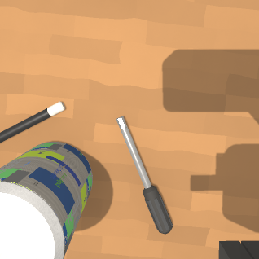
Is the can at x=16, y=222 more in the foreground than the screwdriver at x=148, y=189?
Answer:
Yes
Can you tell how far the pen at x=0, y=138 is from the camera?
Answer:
26.2 centimeters
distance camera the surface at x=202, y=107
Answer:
26.4 centimeters
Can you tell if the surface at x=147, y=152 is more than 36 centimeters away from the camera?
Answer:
No
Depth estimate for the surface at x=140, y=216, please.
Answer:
27.9 centimeters
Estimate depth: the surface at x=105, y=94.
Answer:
26.4 centimeters
